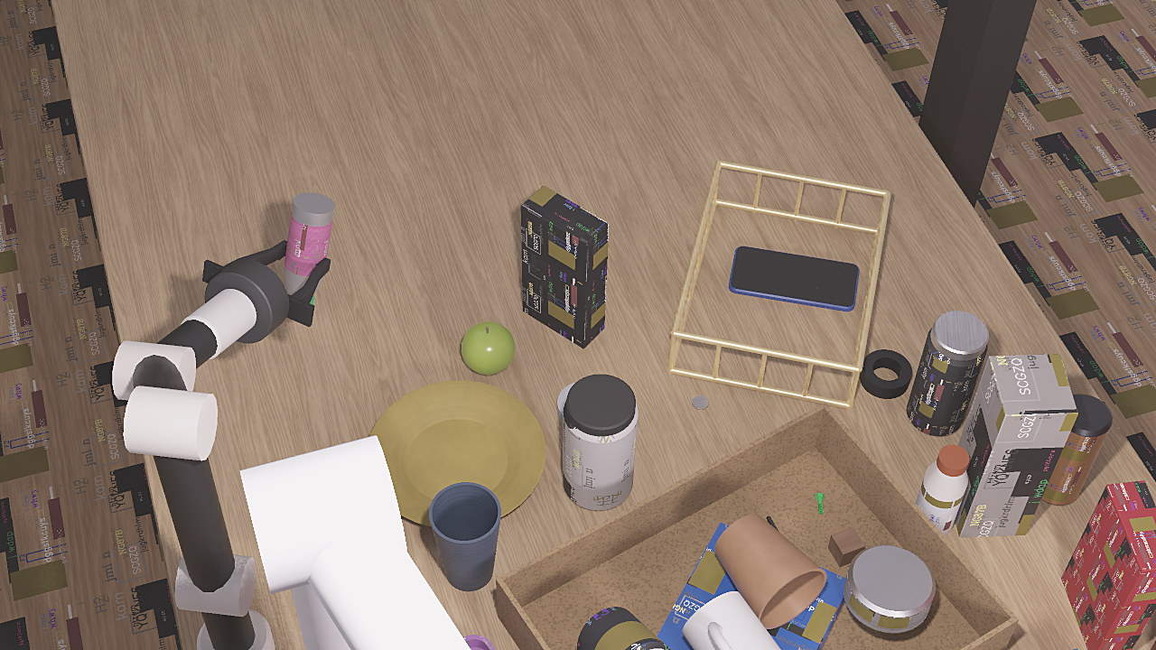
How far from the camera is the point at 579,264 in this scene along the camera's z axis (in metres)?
1.722

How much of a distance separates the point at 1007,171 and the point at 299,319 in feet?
6.957

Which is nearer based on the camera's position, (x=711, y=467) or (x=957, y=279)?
(x=711, y=467)

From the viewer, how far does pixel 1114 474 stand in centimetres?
173.0

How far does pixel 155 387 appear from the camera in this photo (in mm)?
1296

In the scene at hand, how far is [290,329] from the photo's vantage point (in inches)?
72.37

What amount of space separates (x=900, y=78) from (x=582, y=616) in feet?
7.196

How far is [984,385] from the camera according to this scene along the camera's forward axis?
156.9cm

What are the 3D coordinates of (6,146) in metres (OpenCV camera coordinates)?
(-1.184, -0.370, 3.346)

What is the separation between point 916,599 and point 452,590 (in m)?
0.459

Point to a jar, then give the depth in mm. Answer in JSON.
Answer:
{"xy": [599, 441], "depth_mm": 1590}

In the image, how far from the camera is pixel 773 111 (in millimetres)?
2076

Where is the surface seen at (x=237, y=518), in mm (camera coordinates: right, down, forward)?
(-355, 202, 1680)

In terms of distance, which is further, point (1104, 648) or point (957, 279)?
point (957, 279)

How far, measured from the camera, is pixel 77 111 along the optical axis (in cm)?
205.7

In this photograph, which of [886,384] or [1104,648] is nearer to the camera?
[1104,648]

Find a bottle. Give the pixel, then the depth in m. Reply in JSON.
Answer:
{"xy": [307, 238], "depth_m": 1.649}

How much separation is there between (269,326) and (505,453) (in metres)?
0.306

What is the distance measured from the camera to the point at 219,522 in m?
1.390
